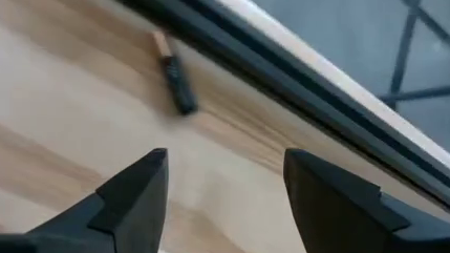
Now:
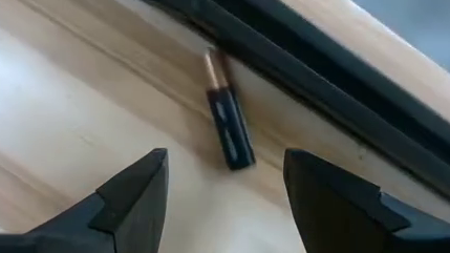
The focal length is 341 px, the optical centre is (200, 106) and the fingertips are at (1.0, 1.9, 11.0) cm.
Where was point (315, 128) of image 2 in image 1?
[241, 88]
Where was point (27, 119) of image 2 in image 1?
[13, 90]
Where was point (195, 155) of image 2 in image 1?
[153, 109]
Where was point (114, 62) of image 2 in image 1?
[83, 41]
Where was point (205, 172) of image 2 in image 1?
[160, 121]
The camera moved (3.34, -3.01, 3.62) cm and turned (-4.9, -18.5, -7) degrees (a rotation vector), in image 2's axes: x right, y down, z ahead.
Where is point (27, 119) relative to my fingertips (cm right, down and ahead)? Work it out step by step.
Match in image 1: (13, 90)
Lens distortion: small
Corrected for the turn = (13, 90) rotated by (4.9, 18.5, 7) degrees = (142, 50)
Disparity in x = 142 - 27 = 115 px
Pixels from centre = 142 - 200 = -58 px
Depth = (focal length · move right - pixels from centre · move ahead) / disparity = (341 · 3.34 - (-58) · 3.62) / 115 = (1138.94 - (-209.96)) / 115 = 1348.9 / 115 = 11.7 cm
Right of the camera = (x - centre x) · depth / focal length = (27 - 200) · 11.7 / 341 = -5.9 cm
Down from the camera = (y - centre y) · depth / focal length = (119 - 106) · 11.7 / 341 = 0.4 cm
Offset = (right, down, depth) - fingertips = (-5.9, 0.4, 11.7) - (1.0, 1.9, 11.0) = (-6.9, -1.5, 0.7) cm
If I closed now, would that point be between the fingertips? no
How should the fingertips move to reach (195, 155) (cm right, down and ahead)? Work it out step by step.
Match in image 1: (153, 109)
Lens distortion: small
Corrected for the turn = (153, 109) rotated by (4.9, 18.5, 7) degrees = (266, 81)
Disparity in y = 81 - 155 = -74 px
Pixels from centre = 81 - 106 = -25 px
Depth = (focal length · move down - pixels from centre · move ahead) / disparity = (341 · (-3.01) - (-25) · 3.62) / (-74) = (-1026.41 - (-90.5)) / (-74) = -935.91 / (-74) = 12.6 cm
Right of the camera = (x - centre x) · depth / focal length = (195 - 200) · 12.6 / 341 = -0.2 cm
Down from the camera = (y - centre y) · depth / focal length = (155 - 106) · 12.6 / 341 = 1.8 cm
Offset = (right, down, depth) - fingertips = (-0.2, 1.8, 12.6) - (1.0, 1.9, 11.0) = (-1.2, -0.1, 1.6) cm
If I closed now, would that point be between the fingertips? no
